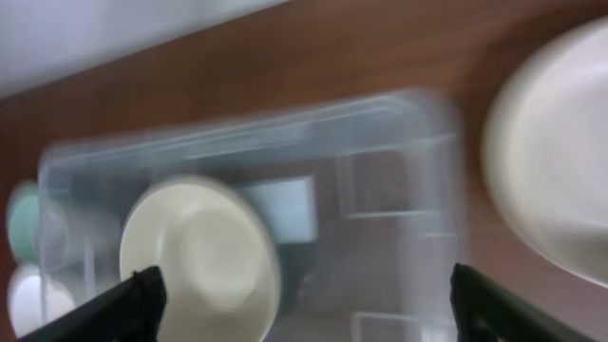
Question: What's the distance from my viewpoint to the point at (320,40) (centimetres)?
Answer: Around 35 centimeters.

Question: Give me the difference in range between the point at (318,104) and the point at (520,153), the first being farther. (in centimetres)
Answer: Approximately 7 centimeters.

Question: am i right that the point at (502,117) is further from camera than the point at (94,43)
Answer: no

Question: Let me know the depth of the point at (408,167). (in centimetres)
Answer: Roughly 31 centimeters from the viewpoint.

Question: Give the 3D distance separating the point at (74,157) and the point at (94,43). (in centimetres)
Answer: About 26 centimeters, straight-line.

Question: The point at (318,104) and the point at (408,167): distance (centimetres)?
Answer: Straight line: 12 centimeters.

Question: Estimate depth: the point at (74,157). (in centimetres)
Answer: It's about 31 centimeters away.

